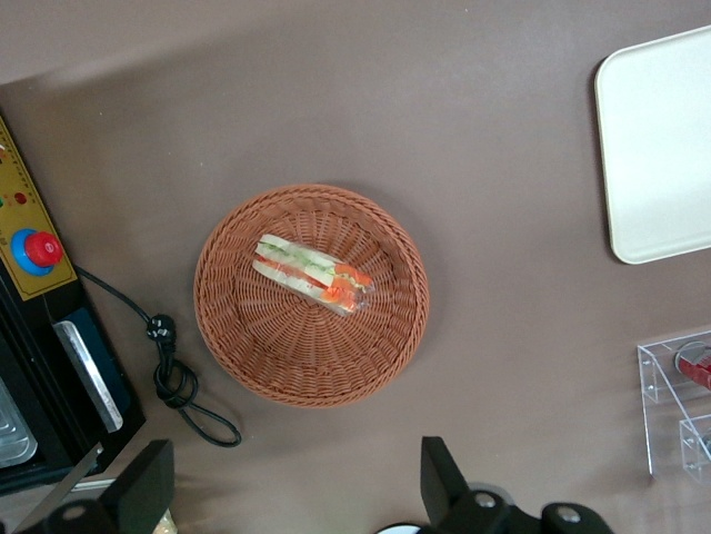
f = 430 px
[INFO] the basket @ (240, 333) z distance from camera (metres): 0.572
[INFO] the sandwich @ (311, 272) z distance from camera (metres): 0.524
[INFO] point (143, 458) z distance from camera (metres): 0.126
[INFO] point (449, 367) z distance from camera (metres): 0.606
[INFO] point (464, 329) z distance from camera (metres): 0.594
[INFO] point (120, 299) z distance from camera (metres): 0.587
